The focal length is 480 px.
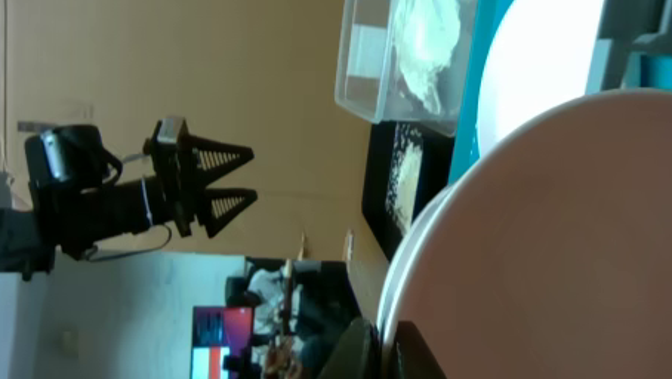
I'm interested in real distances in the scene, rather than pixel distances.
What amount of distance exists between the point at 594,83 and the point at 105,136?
96.4 centimetres

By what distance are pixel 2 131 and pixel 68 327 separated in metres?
2.890

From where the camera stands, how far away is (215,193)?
2.030 feet

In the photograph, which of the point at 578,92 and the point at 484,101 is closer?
the point at 578,92

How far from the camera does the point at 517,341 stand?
0.425 feet

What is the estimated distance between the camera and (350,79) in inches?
30.32

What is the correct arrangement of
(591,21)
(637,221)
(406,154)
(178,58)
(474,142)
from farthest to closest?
(178,58), (406,154), (474,142), (591,21), (637,221)

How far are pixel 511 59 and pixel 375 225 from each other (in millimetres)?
416

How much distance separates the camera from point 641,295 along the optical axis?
0.132 meters

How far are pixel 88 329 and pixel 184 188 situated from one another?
131.64 inches

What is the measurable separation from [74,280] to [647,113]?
3.710m

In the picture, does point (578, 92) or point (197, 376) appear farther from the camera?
point (197, 376)

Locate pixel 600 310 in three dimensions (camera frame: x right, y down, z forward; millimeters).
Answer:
(76, 35, 132)

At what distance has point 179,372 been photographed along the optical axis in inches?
138.56

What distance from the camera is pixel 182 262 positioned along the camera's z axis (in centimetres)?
341.1

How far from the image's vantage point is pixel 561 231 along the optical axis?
4.96 inches

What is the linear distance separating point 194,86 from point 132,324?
290.9 centimetres

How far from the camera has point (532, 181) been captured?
11.9 cm

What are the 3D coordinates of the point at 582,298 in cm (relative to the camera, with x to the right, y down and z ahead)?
(7.0, 3.1, 13.1)

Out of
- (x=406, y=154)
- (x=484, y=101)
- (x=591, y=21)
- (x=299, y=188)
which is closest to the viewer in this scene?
(x=591, y=21)

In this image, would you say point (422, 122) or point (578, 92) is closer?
point (578, 92)

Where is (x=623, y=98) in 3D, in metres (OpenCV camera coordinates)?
(0.067, -0.021, 0.105)

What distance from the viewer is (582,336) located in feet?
0.434
